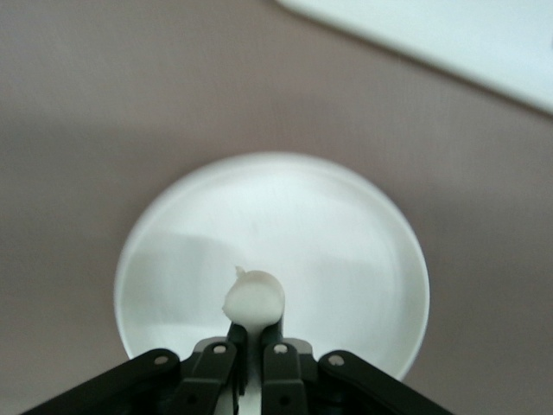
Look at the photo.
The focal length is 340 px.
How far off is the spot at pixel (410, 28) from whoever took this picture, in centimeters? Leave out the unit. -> 19.4
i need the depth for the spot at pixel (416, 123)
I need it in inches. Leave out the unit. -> 8.4
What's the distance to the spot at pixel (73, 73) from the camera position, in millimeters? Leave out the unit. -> 197
